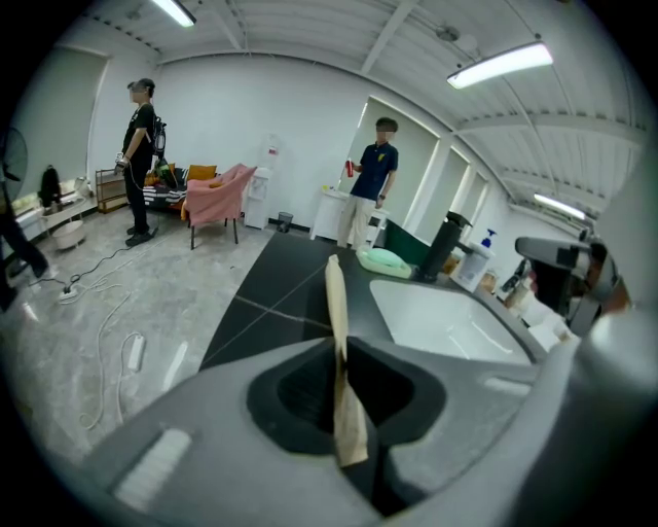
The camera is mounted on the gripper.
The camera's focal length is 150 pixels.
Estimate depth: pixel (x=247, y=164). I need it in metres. 1.92 m
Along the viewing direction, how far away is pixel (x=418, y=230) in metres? 3.04 m
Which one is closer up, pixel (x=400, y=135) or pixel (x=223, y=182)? Pixel (x=223, y=182)
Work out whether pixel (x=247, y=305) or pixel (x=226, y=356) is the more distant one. Pixel (x=247, y=305)
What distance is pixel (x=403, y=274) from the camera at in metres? 0.33 m
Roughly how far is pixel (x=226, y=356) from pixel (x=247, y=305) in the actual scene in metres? 0.06 m
